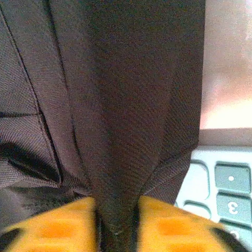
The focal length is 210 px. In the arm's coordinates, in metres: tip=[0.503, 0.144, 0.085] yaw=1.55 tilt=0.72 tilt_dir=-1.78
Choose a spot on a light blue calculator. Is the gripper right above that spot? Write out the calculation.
Light blue calculator: pixel (242, 189)
Spot straight below the gripper: (170, 164)
Gap right in the image ≈ 0.040 m
Gap up in the image ≈ -0.011 m
Image right, in the arm's axes = (cos(yaw), sin(yaw)) = (cos(1.55), sin(1.55)) = (0.021, 1.000)
Image up, in the arm's axes = (-sin(yaw), cos(yaw)) = (-1.000, 0.021)
Move = gap right × image right + gap up × image up = 0.040 × (0.021, 1.000) + (-0.011) × (-1.000, 0.021) = (0.012, 0.040) m
Goal = tip + move = (0.503, 0.144) + (0.012, 0.040) = (0.515, 0.184) m
Distance to move = √(0.012² + 0.040²) = 0.042 m
Lined up (within 0.02 m)? 0.042 ≥ 0.02, so no
